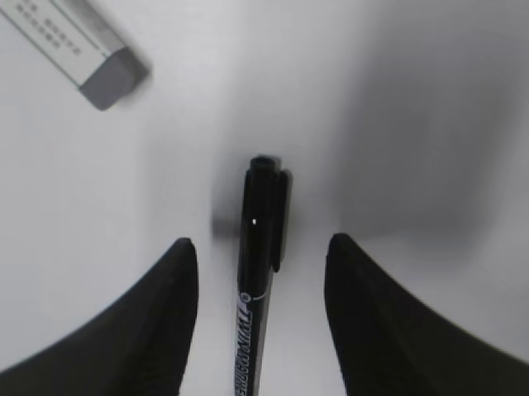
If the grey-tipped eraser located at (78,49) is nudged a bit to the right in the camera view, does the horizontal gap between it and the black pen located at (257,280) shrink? Yes
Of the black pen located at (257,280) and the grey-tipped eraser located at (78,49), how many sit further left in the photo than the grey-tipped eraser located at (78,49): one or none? None
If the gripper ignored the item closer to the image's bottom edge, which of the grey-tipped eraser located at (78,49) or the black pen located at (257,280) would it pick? The grey-tipped eraser
